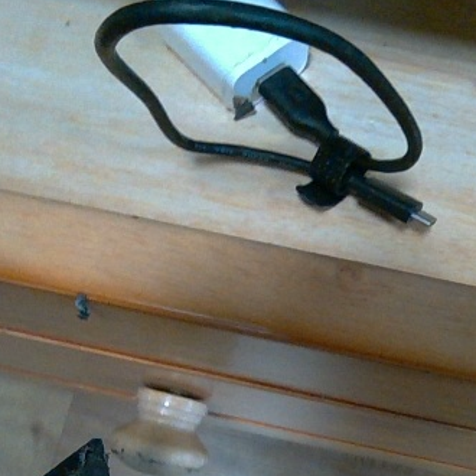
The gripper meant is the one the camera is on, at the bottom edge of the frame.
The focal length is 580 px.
Input: Left or right of the claw is the white charger at <231, 58>?
Options: left | right
Output: left
Input: In this wrist-cam shot, should you move up or down to point straight at the white charger at <231, 58>?
Options: down | up
Output: up
Input: How far must the end effector move forward until its tips are level with the white charger at <231, 58>?
Options: 6.9 centimeters | 4.7 centimeters | 14.5 centimeters | 10.0 centimeters
Output: 14.5 centimeters
